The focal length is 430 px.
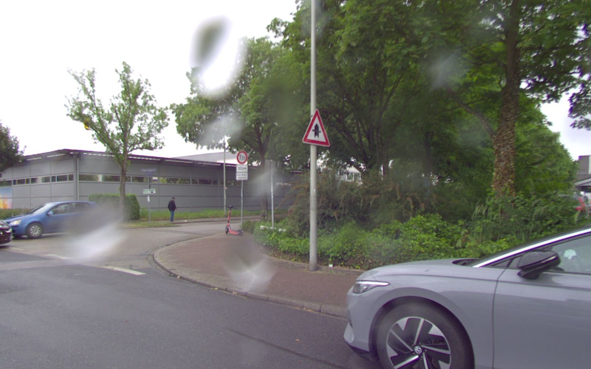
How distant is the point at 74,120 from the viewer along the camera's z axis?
73.1 ft

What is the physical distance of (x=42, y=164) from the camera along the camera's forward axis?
3252cm

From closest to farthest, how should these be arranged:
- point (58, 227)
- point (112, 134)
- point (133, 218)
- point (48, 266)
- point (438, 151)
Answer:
point (48, 266) → point (58, 227) → point (438, 151) → point (112, 134) → point (133, 218)

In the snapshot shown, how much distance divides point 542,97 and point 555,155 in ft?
5.83

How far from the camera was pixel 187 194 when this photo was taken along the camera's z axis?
38.7 metres

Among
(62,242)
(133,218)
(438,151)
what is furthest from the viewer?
(133,218)

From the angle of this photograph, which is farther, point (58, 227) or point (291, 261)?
point (58, 227)

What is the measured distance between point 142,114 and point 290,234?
58.6ft

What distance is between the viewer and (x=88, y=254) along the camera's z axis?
11610mm

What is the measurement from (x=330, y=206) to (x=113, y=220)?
66.3ft

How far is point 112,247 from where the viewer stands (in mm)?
13496

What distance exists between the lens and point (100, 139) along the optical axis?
75.3ft

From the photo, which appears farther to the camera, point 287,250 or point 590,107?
point 590,107

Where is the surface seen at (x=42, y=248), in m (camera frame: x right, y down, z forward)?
(-8.38, 2.05, 13.29)

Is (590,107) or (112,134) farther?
(112,134)

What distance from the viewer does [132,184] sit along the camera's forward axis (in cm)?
3374

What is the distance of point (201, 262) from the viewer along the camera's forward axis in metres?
10.2

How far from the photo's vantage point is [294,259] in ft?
31.9

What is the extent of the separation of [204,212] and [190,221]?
11.7 feet

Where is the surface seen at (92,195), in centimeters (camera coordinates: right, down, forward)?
(-1529, 78, 3070)

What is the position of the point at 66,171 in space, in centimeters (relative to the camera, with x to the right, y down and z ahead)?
(-1722, -97, 3037)

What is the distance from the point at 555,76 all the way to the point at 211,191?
113ft

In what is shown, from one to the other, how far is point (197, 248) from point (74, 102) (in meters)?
15.4
